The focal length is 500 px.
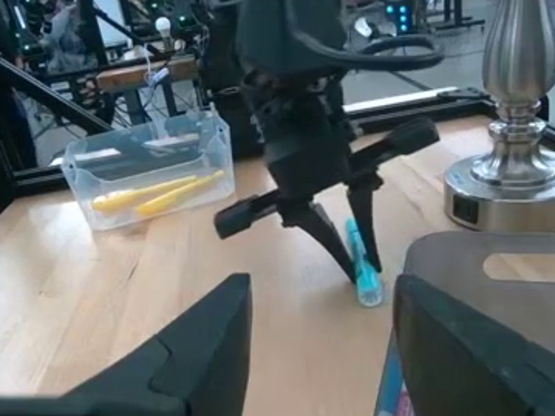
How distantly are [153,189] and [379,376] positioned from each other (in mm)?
385

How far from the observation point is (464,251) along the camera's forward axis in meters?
0.30

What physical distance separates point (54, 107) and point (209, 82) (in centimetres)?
27.1

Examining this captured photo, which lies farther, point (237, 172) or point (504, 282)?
point (237, 172)

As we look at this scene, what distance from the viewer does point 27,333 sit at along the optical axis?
41.8cm

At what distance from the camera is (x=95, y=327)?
1.344 ft

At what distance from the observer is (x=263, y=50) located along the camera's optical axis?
1.022ft

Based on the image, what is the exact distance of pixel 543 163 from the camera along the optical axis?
47.1 cm

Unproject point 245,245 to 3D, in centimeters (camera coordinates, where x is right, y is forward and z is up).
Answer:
(-3.1, 47.5, -3.5)

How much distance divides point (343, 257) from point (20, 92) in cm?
61.6

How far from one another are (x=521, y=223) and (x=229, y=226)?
254 millimetres

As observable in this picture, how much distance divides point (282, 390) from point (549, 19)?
1.185 feet

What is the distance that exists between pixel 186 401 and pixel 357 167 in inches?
12.79

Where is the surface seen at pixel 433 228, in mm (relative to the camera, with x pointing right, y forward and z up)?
(144, 466, -19)

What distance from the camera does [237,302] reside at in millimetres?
89

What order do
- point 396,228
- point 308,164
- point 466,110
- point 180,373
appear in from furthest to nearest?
point 466,110
point 396,228
point 308,164
point 180,373

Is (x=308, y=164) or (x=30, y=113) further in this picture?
(x=30, y=113)

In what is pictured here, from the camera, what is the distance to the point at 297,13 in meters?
0.30

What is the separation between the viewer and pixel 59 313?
437mm

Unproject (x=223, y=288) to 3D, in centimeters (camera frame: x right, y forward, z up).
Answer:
(-1.0, 9.4, -1.5)

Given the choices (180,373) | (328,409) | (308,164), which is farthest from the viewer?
(308,164)

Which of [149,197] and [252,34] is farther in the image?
[149,197]

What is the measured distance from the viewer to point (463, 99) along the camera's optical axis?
30.24 inches
